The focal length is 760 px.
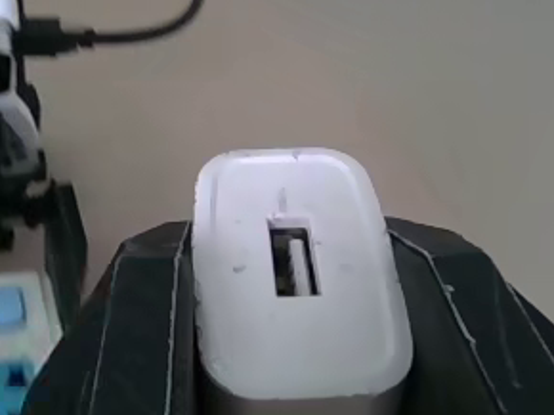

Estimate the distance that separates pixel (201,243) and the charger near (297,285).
12 mm.
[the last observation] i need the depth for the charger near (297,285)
84 mm.
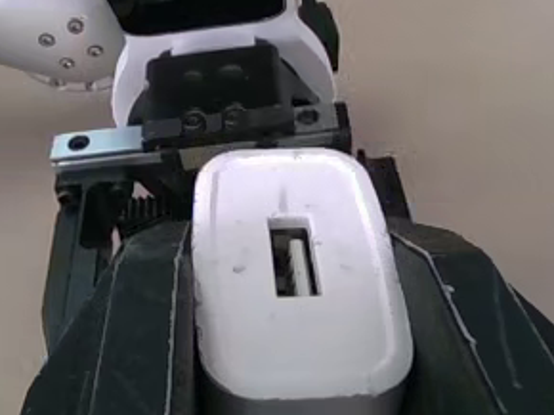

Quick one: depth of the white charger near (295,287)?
85 mm.
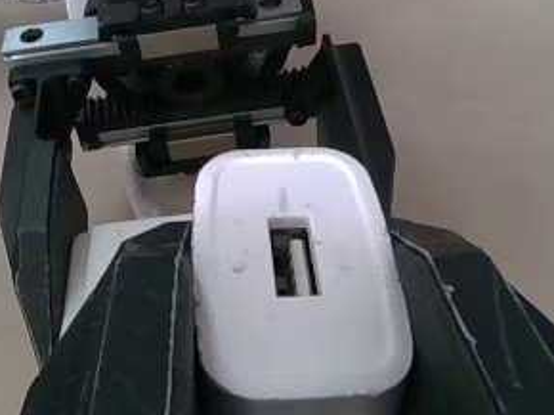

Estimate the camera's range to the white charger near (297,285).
86 mm.
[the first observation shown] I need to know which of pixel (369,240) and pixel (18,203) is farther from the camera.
Pixel (18,203).
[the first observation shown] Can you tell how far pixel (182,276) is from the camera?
80 mm.
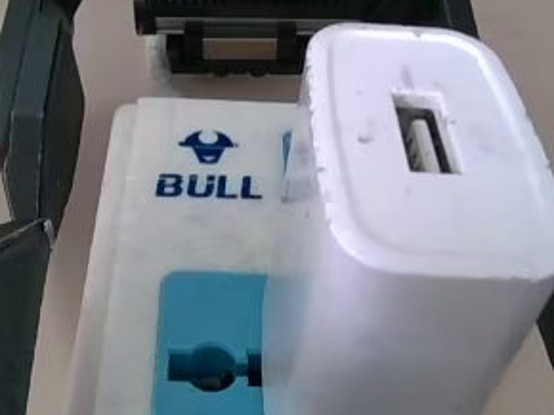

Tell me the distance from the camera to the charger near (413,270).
71 mm.
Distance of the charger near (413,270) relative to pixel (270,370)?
40 mm.
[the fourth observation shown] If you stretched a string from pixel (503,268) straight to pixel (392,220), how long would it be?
11 mm.
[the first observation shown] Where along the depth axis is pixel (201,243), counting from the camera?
87 mm.
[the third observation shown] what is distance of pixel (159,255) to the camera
84 mm.
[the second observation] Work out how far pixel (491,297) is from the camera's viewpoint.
75 mm.
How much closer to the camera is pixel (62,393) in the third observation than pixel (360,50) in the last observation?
32 mm.
